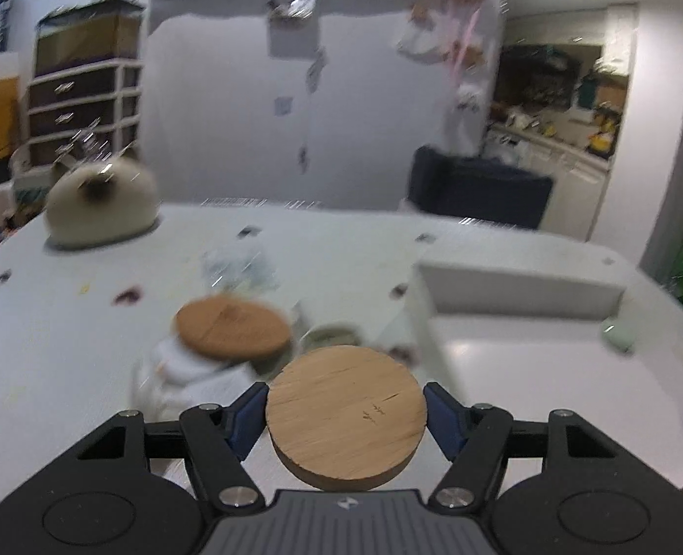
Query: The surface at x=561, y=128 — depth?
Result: 97.3 inches.
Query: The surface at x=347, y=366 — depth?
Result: 5.2 inches.
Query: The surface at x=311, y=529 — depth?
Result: 2.0 inches.
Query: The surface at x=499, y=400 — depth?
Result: 10.1 inches.
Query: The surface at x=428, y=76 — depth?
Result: 39.6 inches.
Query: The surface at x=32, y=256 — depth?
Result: 14.3 inches.
